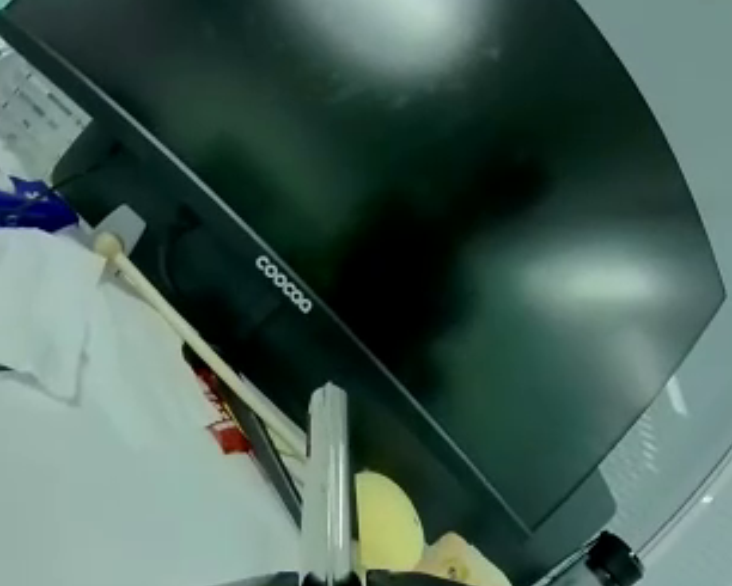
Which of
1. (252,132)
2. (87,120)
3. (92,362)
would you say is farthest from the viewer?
(87,120)

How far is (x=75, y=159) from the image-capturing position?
29.3 cm

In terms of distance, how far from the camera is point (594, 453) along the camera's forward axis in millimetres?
281

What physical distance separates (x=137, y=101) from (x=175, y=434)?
20.6 cm

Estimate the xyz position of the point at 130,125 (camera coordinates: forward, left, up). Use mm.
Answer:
(197, 137, 110)

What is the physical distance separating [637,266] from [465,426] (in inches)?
8.09

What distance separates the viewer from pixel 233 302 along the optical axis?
31.5cm

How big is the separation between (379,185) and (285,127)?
6.5 centimetres

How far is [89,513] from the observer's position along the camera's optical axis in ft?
0.312

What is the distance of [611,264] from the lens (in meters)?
0.275

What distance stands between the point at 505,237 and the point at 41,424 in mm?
283

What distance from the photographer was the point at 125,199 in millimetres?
302

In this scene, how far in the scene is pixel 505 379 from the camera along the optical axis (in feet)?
0.831

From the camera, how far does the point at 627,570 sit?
0.883 feet

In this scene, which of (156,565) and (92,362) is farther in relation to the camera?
(92,362)

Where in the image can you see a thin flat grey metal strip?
[328,474]

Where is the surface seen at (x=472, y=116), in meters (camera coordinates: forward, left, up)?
(0.245, -0.071, 0.121)

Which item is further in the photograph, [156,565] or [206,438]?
[206,438]
